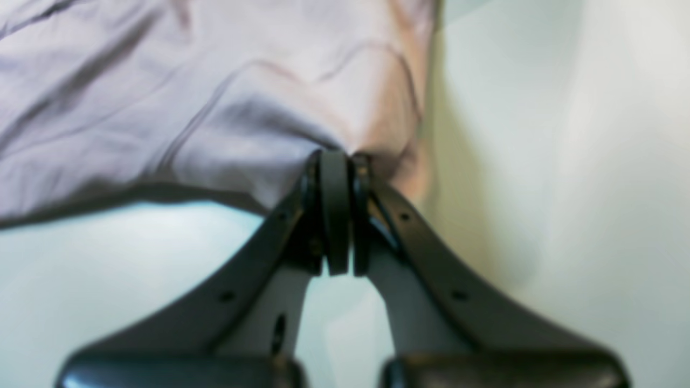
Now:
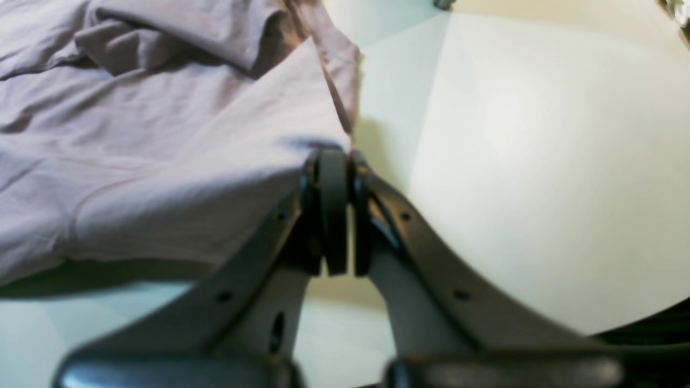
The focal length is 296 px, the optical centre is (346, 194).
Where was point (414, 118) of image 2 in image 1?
[551, 121]
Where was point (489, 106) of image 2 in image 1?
[663, 98]
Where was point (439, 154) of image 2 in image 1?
[594, 175]
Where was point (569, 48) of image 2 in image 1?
out of view
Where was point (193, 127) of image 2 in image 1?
[251, 154]
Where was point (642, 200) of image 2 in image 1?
out of view
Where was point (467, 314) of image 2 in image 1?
on the gripper
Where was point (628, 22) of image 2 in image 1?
out of view
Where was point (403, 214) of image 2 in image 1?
on the gripper
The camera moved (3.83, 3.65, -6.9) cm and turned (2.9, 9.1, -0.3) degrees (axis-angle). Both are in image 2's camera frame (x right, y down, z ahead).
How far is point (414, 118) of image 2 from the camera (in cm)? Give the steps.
Match in image 1: (551, 121)
Lens distortion: small
Without the rotation = (551, 121) rotated by (-2.9, -9.1, 0.3) degrees = (486, 143)
Disparity in x = 486 - 414 = 72 px
Pixels from centre = 486 - 346 = 140 px
Depth = (focal length * move right - pixels from centre * move ahead) / disparity = (296 * 3.83 - 140 * (-6.9)) / 72 = (1133.68 - (-966)) / 72 = 2099.68 / 72 = 29.2 cm
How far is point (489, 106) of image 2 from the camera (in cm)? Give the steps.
Match in image 1: (663, 98)
Lens distortion: too large to triangulate
Depth by eye ≈ 30.9 cm
